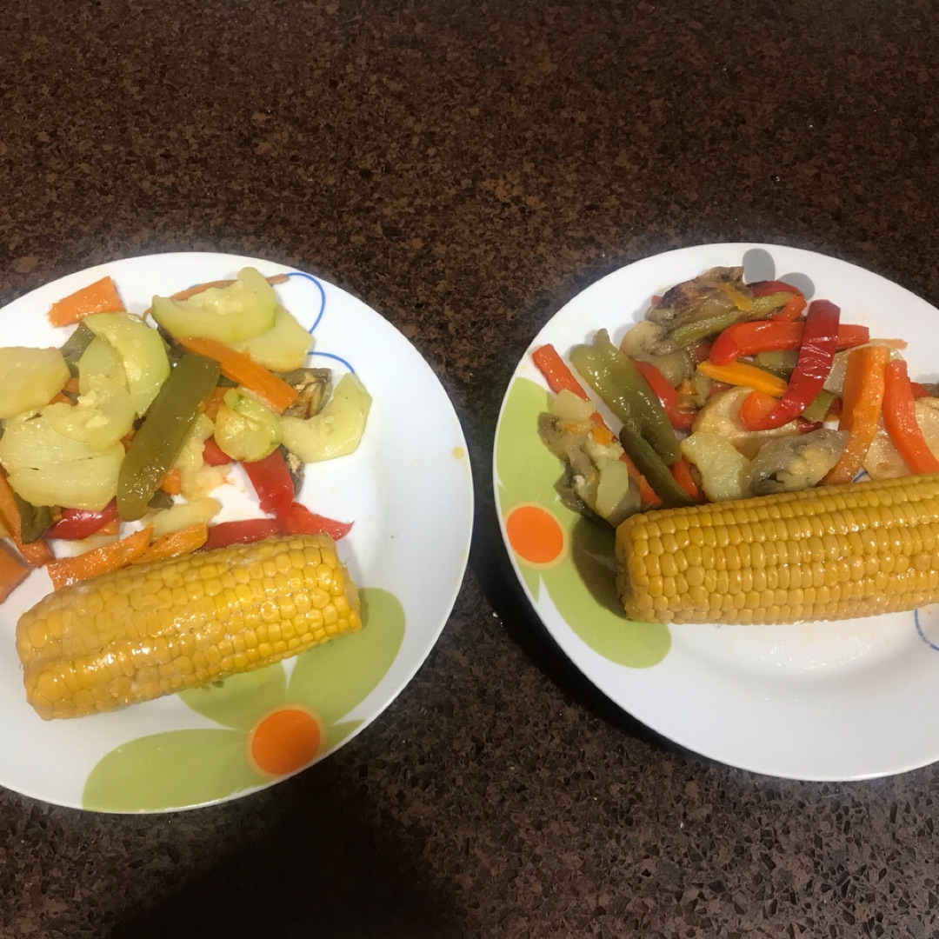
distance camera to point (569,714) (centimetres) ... 44.7
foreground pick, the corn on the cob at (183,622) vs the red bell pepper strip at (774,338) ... corn on the cob
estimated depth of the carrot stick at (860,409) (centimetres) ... 47.0
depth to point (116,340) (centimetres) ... 44.7
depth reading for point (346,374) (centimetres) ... 46.7
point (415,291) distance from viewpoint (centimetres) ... 54.1
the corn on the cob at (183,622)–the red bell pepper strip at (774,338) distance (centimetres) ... 31.1
